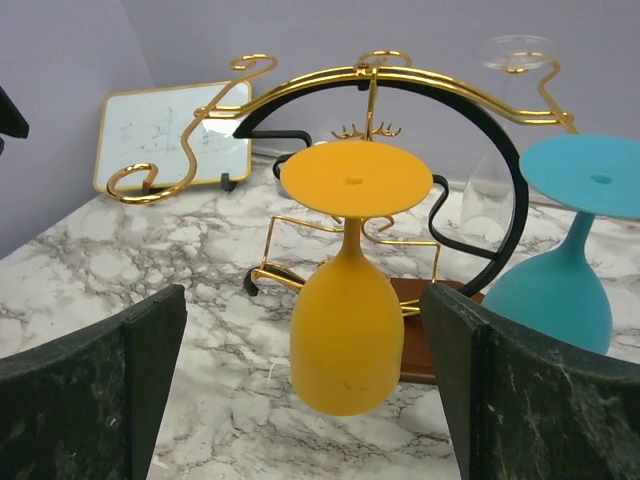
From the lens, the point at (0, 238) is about 67.0 centimetres away.
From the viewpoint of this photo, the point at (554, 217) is 56.7 centimetres away.
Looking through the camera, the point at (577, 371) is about 6.4 centimetres away.
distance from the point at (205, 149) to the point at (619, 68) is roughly 63.1 centimetres
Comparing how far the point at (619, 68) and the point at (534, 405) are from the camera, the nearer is the point at (534, 405).
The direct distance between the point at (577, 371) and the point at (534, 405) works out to 1.4 centimetres.
